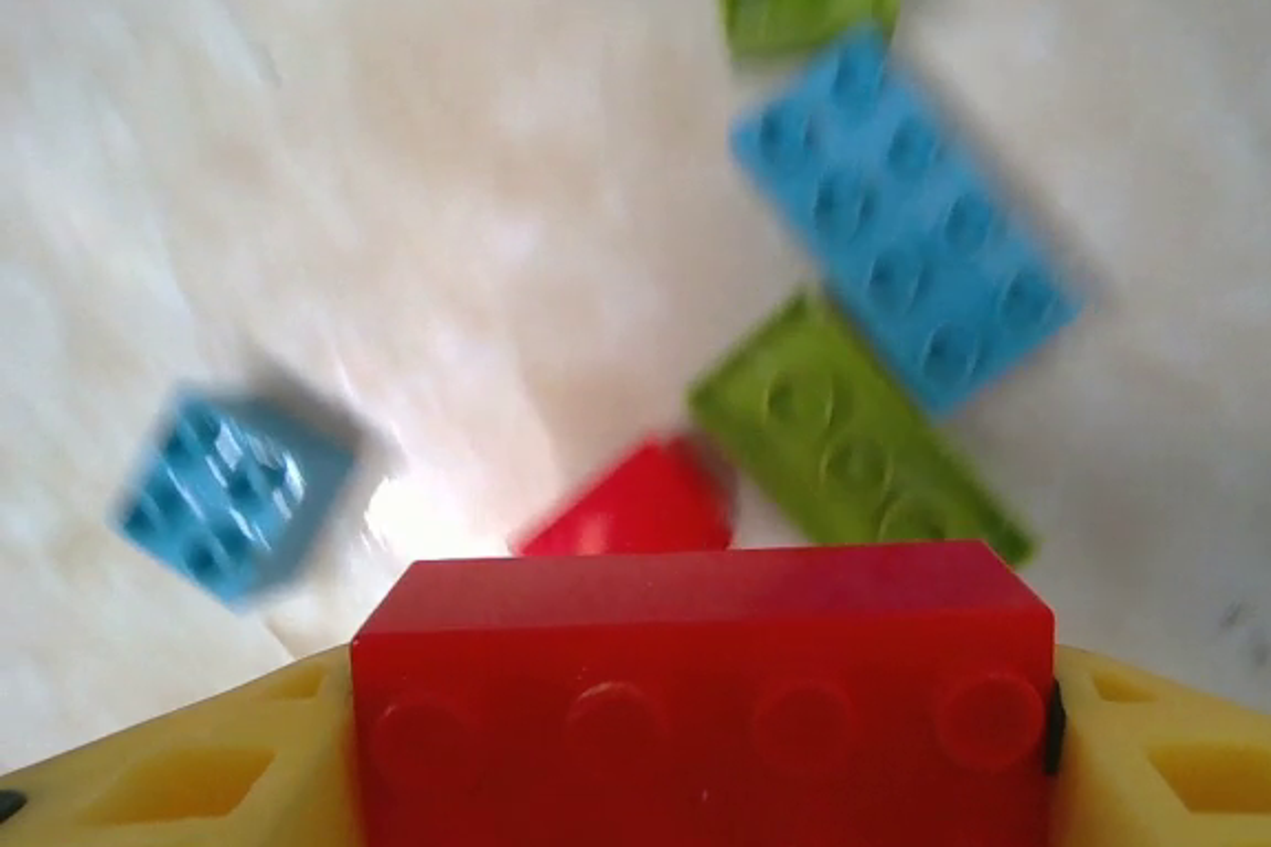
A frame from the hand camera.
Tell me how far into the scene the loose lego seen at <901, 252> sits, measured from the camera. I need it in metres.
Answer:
0.150 m
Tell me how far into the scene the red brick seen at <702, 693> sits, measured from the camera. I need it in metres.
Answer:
0.071 m
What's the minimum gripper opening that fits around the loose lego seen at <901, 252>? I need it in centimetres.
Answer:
3.2 cm
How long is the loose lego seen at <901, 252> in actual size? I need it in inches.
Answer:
2.5 in
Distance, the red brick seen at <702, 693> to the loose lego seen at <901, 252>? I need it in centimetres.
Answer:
9.8 cm
